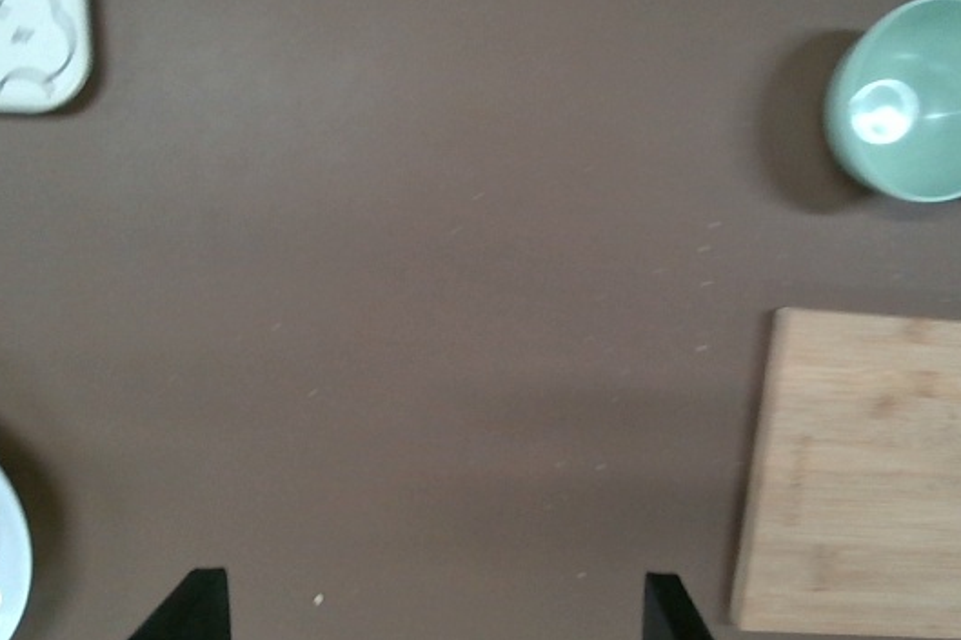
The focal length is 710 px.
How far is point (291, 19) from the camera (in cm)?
43.4
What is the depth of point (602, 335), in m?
0.480
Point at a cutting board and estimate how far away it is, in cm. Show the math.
Position in the image: (907, 490)
Opposite edges: (893, 635), (917, 319)
Apparent size = sqrt((917 - 893)^2 + (635 - 319)^2) = 317 px
Actual size ≈ 23.6 cm
Distance = focal length * actual size / apparent size = 710 * 23.6 / 317 = 52.9 cm
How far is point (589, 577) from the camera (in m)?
0.508
